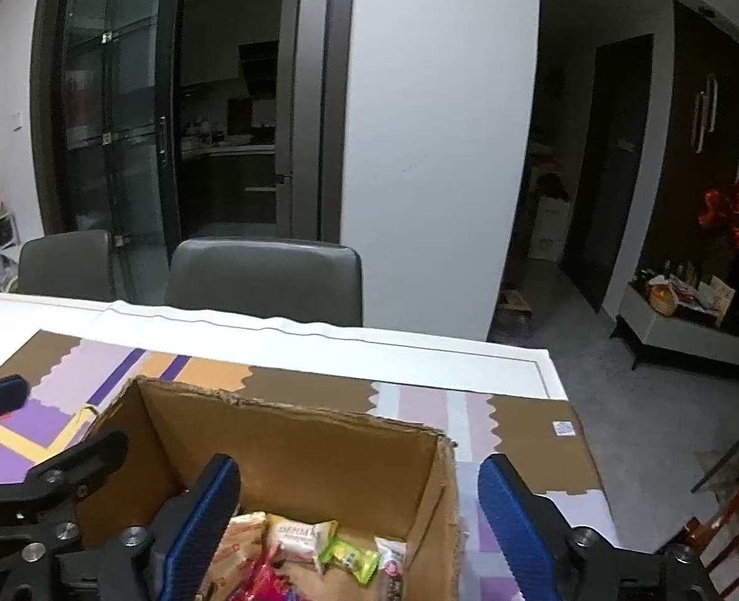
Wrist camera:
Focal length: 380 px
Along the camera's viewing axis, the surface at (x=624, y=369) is 6 feet out.
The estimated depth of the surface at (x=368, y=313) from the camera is 5 feet.
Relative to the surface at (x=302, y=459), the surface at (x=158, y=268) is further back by 5 feet.
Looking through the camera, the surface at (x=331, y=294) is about 2 feet away.
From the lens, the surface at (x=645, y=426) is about 5 feet away.
